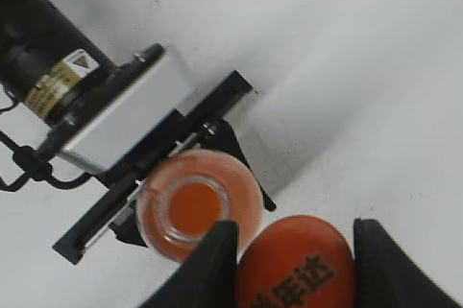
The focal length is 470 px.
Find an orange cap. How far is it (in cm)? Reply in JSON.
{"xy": [297, 281], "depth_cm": 10.4}
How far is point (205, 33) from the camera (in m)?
0.42
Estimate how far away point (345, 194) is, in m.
0.42
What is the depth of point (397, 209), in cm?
42.6
